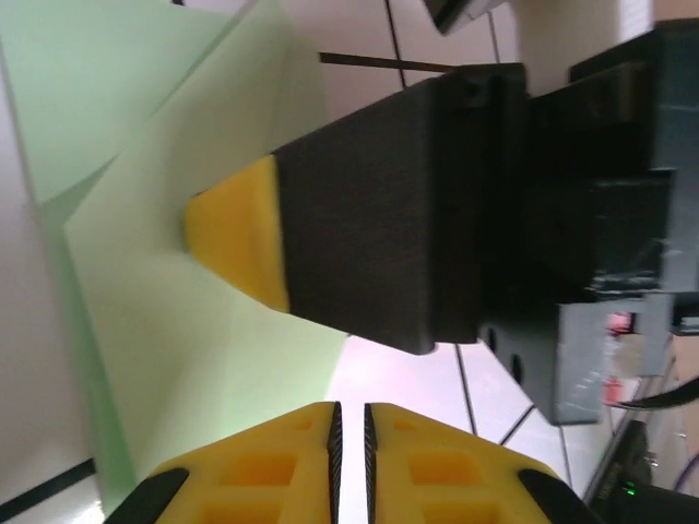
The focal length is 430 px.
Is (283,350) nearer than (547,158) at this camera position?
No

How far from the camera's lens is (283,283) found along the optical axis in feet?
0.313

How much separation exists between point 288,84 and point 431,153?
0.262 feet

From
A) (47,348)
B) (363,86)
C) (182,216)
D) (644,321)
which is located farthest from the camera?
(363,86)

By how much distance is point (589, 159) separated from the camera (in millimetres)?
79

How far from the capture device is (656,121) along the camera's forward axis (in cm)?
6.3

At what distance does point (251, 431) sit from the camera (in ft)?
0.250

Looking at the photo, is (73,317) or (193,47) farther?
(193,47)

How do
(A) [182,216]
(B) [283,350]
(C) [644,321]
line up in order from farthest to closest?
1. (B) [283,350]
2. (A) [182,216]
3. (C) [644,321]

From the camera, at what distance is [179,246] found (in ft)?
0.389

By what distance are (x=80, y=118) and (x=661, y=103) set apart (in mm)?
118

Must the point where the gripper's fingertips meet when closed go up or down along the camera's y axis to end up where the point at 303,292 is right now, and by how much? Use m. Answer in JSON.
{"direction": "up", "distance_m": 0.028}

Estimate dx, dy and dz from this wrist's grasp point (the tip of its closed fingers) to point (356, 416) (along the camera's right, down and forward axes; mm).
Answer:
(2, 23, 67)

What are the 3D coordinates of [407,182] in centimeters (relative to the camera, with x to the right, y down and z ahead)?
(1.2, -1.7, 8.9)

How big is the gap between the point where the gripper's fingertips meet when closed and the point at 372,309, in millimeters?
25

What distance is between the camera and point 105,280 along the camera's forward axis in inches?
4.15

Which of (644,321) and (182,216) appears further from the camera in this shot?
(182,216)

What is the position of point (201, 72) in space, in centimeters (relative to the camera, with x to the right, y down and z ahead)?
(-4.3, -5.6, 12.5)

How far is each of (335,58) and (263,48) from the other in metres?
0.033

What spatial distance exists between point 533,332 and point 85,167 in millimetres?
107

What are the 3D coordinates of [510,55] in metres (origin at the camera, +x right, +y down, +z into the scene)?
(0.103, -0.132, 0.270)

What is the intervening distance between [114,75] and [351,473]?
0.481 feet

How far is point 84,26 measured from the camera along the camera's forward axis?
0.344 ft

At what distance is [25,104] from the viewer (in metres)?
0.096

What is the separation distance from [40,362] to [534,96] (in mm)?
125

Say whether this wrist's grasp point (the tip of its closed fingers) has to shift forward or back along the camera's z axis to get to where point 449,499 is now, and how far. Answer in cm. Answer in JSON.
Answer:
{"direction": "back", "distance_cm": 3.5}

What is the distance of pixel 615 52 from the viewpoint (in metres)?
0.073
